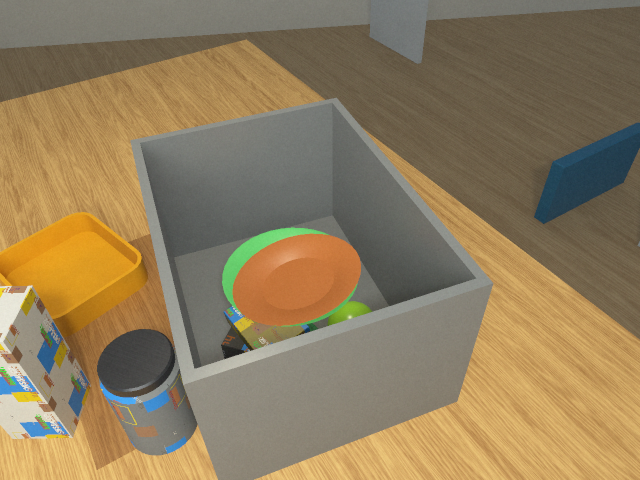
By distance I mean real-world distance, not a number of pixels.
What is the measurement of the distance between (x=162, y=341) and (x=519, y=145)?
97.97 inches

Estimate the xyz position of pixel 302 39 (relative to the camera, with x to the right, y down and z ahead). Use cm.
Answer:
(-12.3, -141.1, 369.5)

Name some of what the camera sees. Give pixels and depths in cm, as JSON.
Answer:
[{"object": "box", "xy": [36, 370], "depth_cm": 55.5}, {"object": "jar", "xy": [147, 391], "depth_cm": 52.8}]

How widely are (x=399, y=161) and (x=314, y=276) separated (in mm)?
446

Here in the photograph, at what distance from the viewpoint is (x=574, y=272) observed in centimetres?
202.5

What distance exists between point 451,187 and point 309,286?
6.214 ft

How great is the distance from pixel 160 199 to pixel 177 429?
0.33 meters

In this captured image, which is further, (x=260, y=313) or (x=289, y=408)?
(x=260, y=313)

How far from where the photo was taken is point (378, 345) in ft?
1.65

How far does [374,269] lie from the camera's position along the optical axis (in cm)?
78.6

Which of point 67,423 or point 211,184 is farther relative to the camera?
point 211,184

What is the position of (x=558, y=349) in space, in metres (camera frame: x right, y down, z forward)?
(0.323, 0.148, 0.711)

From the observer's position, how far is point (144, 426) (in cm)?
56.2

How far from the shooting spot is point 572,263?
2.06 m

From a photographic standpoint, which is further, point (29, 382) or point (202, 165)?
point (202, 165)

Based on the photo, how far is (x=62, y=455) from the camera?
0.62 m

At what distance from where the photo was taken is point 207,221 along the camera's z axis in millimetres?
828

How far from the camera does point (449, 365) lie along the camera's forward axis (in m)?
0.58
